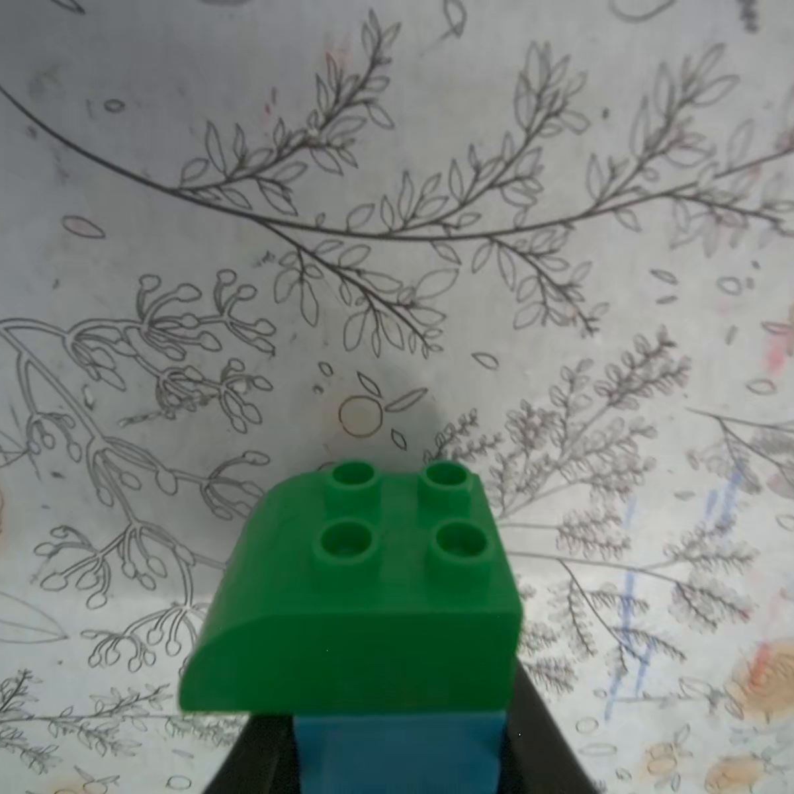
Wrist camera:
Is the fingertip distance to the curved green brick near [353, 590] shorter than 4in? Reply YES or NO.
YES.
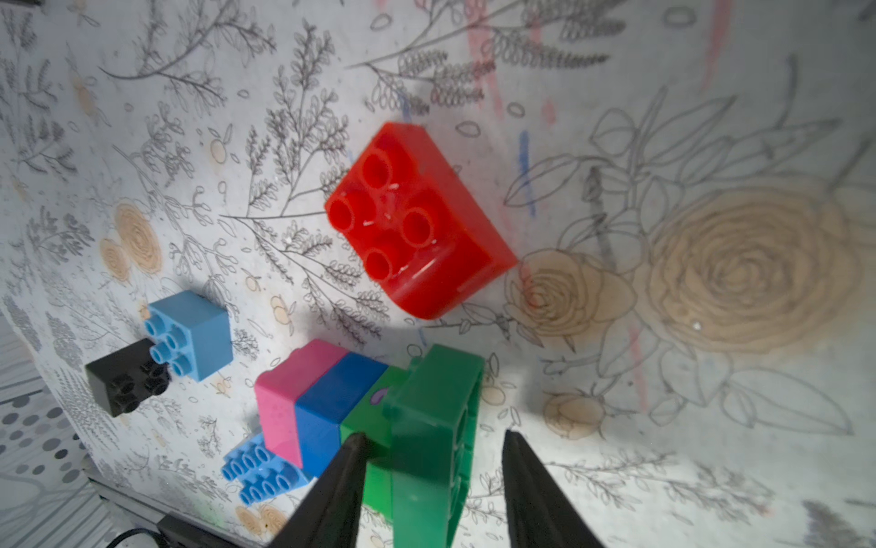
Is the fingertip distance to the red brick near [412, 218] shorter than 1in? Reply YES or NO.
NO.
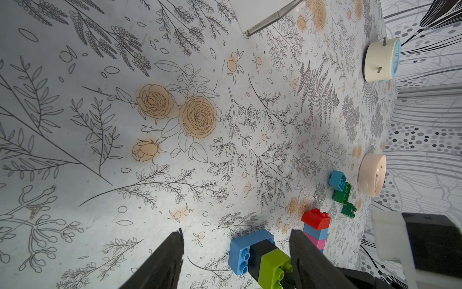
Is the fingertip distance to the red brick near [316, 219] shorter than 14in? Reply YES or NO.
YES.
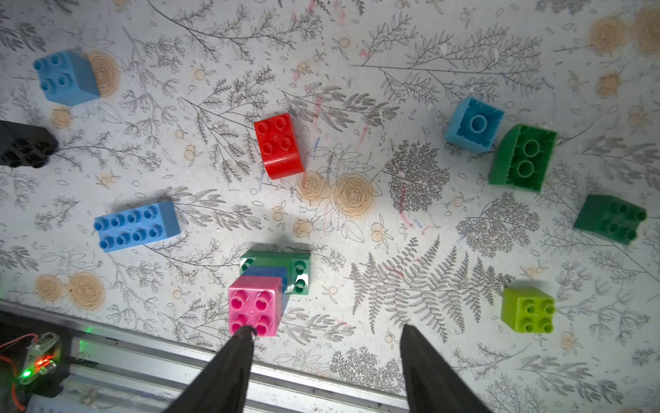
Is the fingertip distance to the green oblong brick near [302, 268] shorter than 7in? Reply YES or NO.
YES.
